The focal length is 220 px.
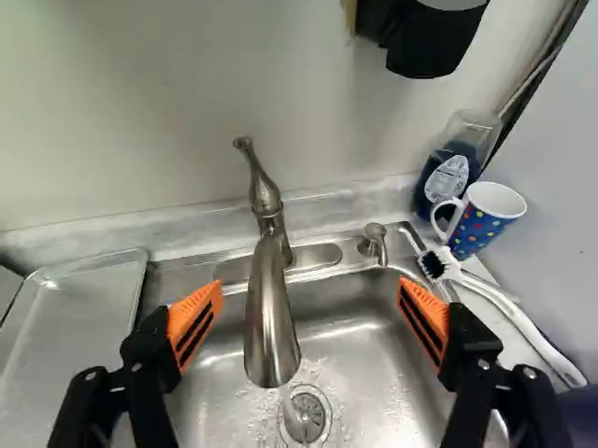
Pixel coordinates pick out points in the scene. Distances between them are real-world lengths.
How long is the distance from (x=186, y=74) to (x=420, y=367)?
0.646m

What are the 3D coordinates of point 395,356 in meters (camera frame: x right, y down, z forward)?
(0.202, 0.283, 0.513)

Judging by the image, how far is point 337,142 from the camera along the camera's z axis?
1.291ft

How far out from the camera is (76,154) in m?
0.311

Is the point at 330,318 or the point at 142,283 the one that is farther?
the point at 330,318

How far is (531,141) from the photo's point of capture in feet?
1.107

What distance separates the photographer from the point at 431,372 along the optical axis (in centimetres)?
43.7

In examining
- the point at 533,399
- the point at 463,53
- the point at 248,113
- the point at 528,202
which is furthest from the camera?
the point at 528,202

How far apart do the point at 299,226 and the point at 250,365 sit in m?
0.338

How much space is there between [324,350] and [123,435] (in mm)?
377

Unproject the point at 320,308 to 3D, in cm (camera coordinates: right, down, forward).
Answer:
(2.6, 17.0, 50.7)

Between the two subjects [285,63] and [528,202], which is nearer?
[285,63]

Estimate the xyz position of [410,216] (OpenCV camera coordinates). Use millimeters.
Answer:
(240, -42, 521)

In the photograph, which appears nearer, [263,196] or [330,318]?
[263,196]

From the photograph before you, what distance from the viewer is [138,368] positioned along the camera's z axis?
10.0 cm

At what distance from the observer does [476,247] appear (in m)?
0.407

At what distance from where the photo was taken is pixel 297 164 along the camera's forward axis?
412 mm

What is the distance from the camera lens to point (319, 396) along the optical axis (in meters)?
0.487

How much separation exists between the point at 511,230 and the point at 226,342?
2.016 feet

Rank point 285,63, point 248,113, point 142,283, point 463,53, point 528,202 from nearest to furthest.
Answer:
point 463,53 → point 285,63 → point 248,113 → point 528,202 → point 142,283

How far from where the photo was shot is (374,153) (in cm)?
42.7

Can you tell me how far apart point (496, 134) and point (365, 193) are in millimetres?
225

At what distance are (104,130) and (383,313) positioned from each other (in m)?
0.613
